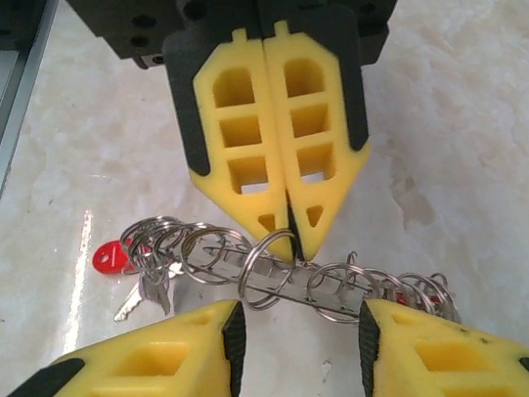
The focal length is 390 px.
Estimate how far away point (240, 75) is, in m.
0.106
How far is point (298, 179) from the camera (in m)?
0.107
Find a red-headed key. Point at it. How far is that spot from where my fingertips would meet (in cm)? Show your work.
Where the fingertips would meet: at (303, 319), depth ≈ 9.3 cm
Red-headed key: at (109, 259), depth ≈ 22.8 cm
Ahead = object depth - fingertip depth = 22.8 - 9.3 = 13.5 cm
Right of the fingertips ≈ -11.5 cm
Down from the fingertips ≈ 1.6 cm
Distance = √(ahead² + right² + down²) = √(13.5² + (-11.5)² + 1.6²) = 17.8 cm
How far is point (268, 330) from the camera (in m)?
0.223
